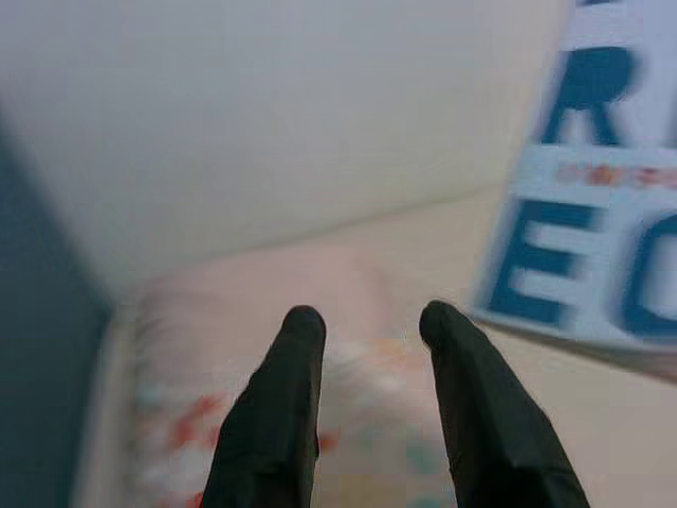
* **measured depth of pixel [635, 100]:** 13.4 centimetres.
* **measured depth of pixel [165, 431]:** 46.6 centimetres.
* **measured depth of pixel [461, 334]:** 8.6 centimetres.
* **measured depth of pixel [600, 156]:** 13.4 centimetres.
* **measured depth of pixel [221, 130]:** 81.1 centimetres.
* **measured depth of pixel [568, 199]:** 13.6 centimetres.
